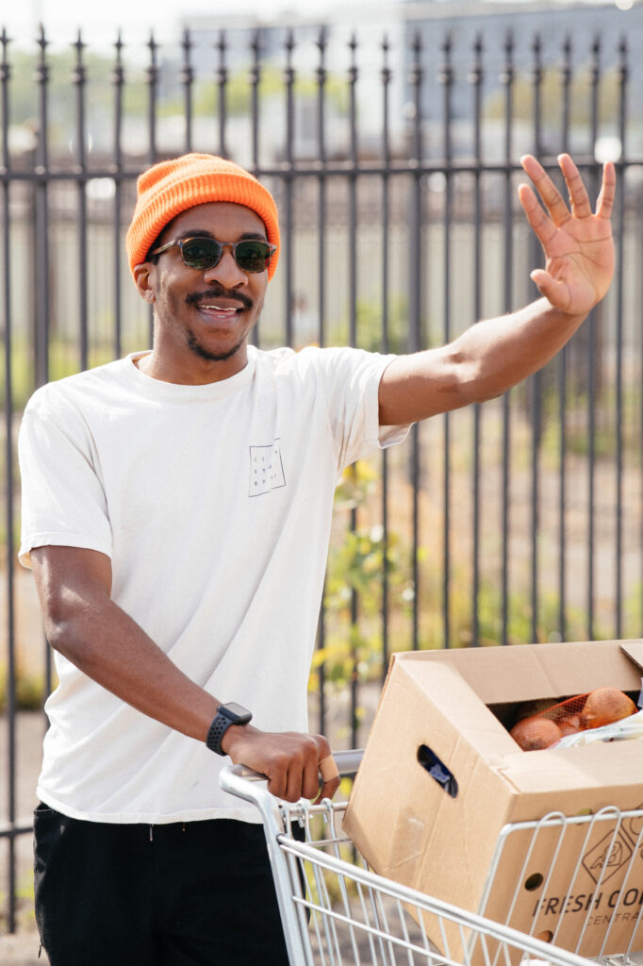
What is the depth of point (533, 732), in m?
2.885
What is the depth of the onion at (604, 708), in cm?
289.8
